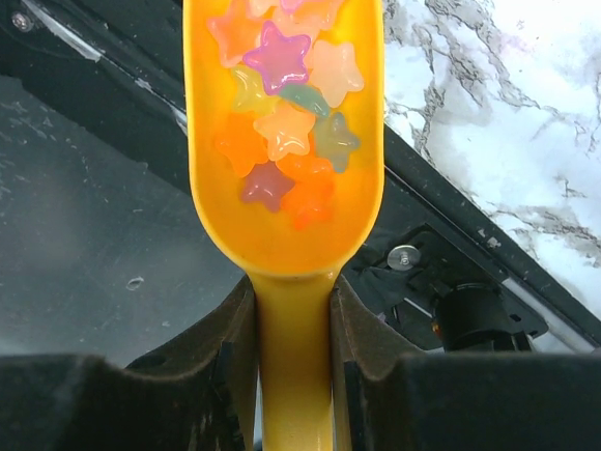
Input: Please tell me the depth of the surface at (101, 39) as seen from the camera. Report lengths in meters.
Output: I'd estimate 0.279 m.
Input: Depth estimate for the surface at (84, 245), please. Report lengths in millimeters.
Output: About 393 mm from the camera.
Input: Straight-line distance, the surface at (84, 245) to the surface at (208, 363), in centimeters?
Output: ~37.3 cm
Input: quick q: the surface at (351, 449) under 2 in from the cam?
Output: no
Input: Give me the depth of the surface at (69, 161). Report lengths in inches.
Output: That's 13.2 in.
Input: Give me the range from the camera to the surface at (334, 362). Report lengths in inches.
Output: Estimated at 4.3 in.
